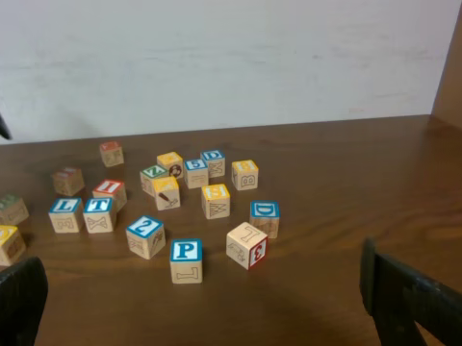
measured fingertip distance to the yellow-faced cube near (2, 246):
11.8 inches
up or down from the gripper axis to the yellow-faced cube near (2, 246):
down
